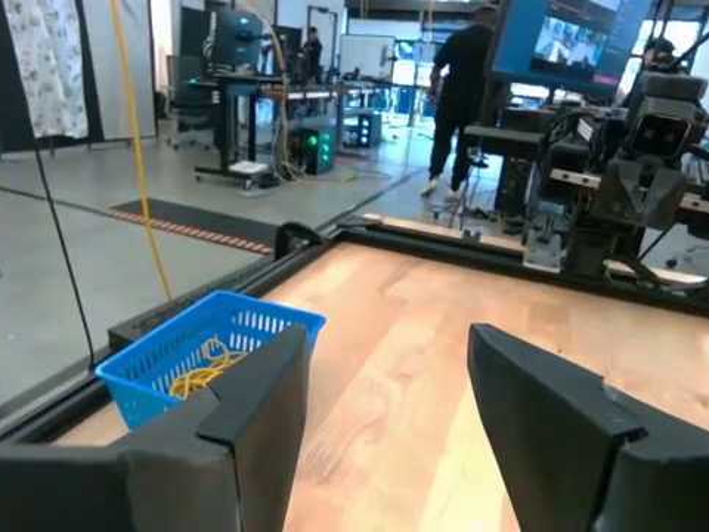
[request] I need the actual distance from the spot at pixel column 200, row 238 to the spot at pixel column 526, row 485, not the on-screen one.
(a) 319.6 centimeters
(b) 163.6 centimeters
[reply] a
[request] What depth does the camera see the spot at pixel column 526, row 485 at?
(a) 8.0 centimeters
(b) 12.9 centimeters
[reply] a
[request] Is the spot at pixel column 616, row 152 at a shallower depth than the spot at pixel column 591, row 475?
(a) Yes
(b) No
[reply] b
[request] Determine whether the spot at pixel column 319, row 99 is located at a distance greater than 900 centimeters from the camera.
(a) Yes
(b) No
[reply] b
[request] The spot at pixel column 659, row 479 or the spot at pixel column 200, row 238: which one is farther away from the camera?
(a) the spot at pixel column 200, row 238
(b) the spot at pixel column 659, row 479
[reply] a
[request] i need the depth for the spot at pixel column 569, row 37
(a) 125.8 centimeters
(b) 66.3 centimeters
[reply] a
[request] Between the spot at pixel column 319, row 99 and the spot at pixel column 616, row 152, what's the distance?
(a) 294.5 centimeters
(b) 483.6 centimeters
[reply] b
